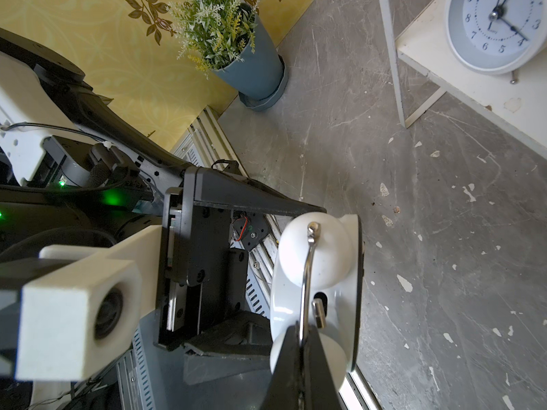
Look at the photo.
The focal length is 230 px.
* **point (459, 159) depth estimate:** 31.2 cm
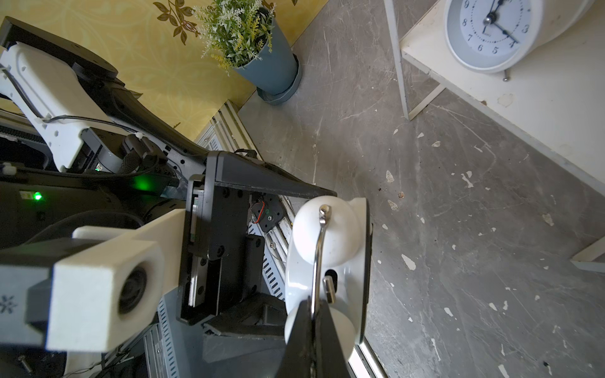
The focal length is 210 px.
* **point (476, 62) depth estimate:** 18.9 cm
